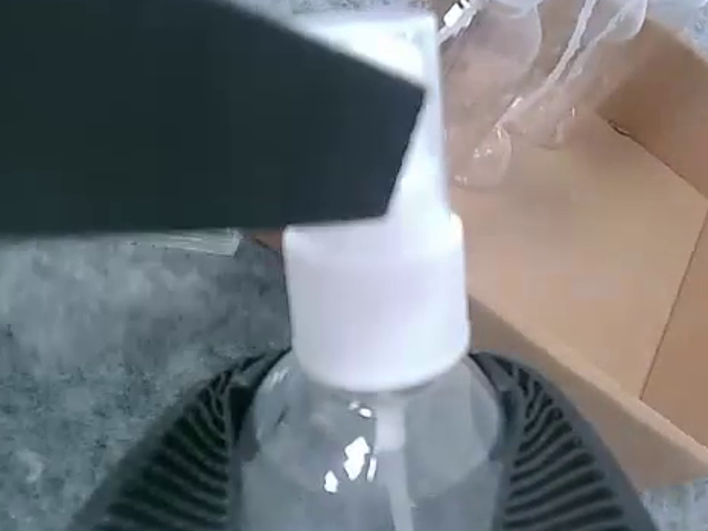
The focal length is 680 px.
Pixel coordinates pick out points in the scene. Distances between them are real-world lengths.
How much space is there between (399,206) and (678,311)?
21.8cm

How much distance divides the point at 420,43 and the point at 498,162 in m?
0.188

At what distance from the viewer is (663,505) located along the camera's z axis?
23.9 cm

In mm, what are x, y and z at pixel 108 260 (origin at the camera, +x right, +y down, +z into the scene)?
(-74, -1, 218)

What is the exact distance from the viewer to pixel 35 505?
7.44 inches

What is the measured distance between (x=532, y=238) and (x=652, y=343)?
6.3cm

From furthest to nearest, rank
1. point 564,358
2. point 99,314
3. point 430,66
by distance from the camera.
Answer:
1. point 99,314
2. point 564,358
3. point 430,66

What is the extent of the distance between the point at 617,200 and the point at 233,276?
0.165 m

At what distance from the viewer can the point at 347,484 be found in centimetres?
10.3

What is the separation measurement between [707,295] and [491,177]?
9.5cm

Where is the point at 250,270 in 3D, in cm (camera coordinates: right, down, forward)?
(-3.4, 0.1, 23.0)

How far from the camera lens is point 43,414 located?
19.8cm

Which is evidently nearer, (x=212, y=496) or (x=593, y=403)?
(x=212, y=496)

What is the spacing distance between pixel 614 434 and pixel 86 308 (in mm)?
160

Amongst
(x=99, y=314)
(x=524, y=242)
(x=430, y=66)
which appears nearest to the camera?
(x=430, y=66)

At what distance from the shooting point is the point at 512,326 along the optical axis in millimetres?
184

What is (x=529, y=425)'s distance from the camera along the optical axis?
10.6 centimetres

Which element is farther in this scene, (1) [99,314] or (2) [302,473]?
(1) [99,314]

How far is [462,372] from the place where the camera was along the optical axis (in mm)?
112

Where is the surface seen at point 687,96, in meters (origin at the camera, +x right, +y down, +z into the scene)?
(0.132, -0.067, 0.262)

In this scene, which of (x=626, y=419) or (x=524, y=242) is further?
(x=524, y=242)

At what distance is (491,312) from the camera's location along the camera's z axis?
184 mm

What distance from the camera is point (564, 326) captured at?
253 millimetres
